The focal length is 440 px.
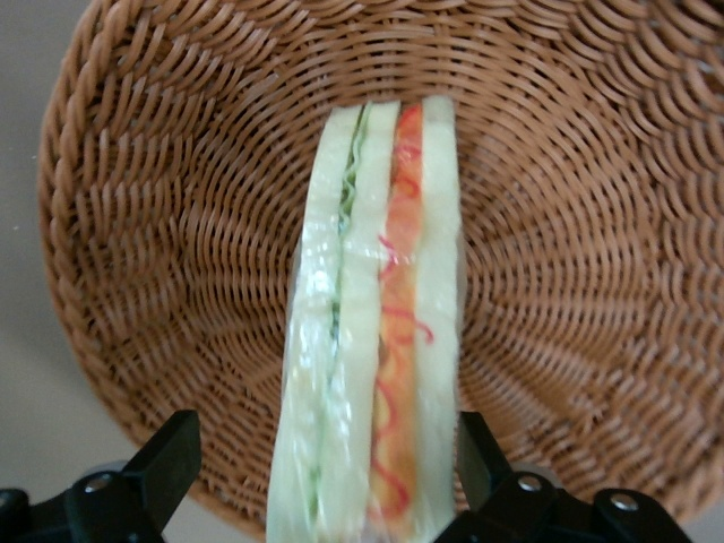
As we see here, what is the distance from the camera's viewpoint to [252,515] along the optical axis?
0.222 m

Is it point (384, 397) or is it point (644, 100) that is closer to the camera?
point (384, 397)

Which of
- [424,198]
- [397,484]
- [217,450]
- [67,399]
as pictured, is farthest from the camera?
[67,399]

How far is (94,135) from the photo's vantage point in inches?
6.42

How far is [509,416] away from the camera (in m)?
0.223

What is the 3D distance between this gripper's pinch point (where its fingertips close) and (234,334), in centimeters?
8.6

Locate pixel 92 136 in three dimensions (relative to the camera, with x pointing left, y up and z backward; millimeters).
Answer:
(102, 53, -163)

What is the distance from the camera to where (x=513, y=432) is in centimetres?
22.5

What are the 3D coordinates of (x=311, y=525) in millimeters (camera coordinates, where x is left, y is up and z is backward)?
(14, -66, -116)

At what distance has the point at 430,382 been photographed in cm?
12.3

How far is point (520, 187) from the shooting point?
18.3 cm

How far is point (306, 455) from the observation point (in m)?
0.120

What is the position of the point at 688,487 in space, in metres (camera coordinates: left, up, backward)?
(-0.130, -0.085, -0.177)

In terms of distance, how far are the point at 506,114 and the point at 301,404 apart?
0.134 m

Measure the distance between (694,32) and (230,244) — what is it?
188 mm

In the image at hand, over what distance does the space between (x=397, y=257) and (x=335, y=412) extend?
0.048 meters

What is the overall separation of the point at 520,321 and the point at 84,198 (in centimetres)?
19.5

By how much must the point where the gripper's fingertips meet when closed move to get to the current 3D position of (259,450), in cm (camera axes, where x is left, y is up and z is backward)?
(4.4, -4.0, -7.0)

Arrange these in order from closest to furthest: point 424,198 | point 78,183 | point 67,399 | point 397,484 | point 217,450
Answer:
point 397,484 → point 424,198 → point 78,183 → point 217,450 → point 67,399

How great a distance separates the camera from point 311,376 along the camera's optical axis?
0.126 meters

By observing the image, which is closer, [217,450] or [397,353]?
[397,353]

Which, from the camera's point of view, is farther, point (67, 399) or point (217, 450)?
point (67, 399)

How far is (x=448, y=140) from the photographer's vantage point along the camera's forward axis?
14.8cm

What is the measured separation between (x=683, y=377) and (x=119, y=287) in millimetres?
248

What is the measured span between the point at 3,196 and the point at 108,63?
126 millimetres

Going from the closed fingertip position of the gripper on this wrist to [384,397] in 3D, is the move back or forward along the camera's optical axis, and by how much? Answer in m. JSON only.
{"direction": "back", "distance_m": 0.043}

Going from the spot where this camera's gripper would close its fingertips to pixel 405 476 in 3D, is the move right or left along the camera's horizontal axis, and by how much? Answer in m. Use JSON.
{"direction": "right", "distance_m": 0.023}
